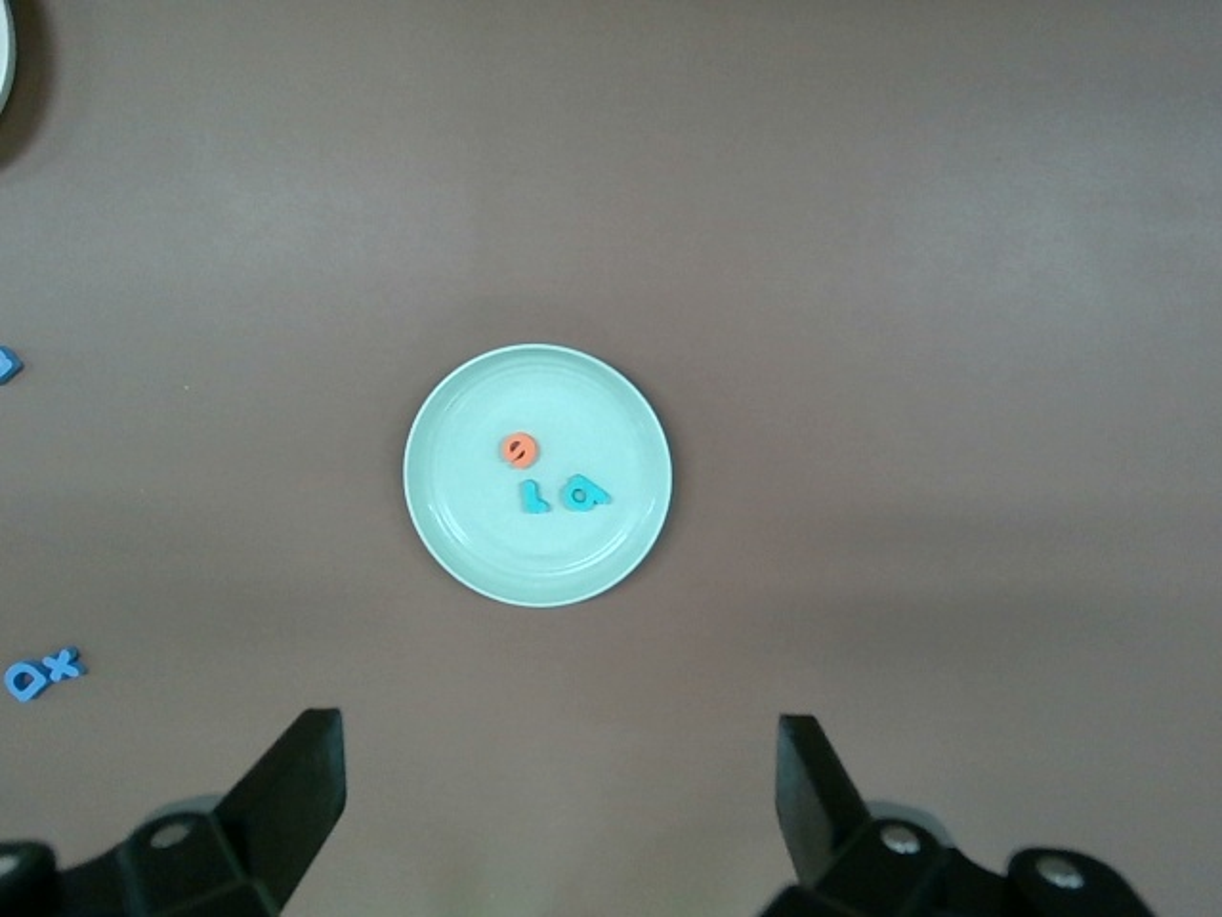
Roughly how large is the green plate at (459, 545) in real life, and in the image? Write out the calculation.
Physical size ~ 20.0 cm
Opposite edges: (403, 475), (673, 475)
Apparent size = 673 - 403 = 270 px
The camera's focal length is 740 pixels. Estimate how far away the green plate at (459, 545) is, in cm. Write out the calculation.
Depth = focal length * physical size / apparent size = 740 * 20.0 / 270 = 54.8 cm
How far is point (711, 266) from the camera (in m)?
0.54
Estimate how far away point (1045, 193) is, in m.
0.53
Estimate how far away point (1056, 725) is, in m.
0.59
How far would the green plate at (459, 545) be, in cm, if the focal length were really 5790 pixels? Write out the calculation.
Depth = focal length * physical size / apparent size = 5790 * 20.0 / 270 = 428.9 cm
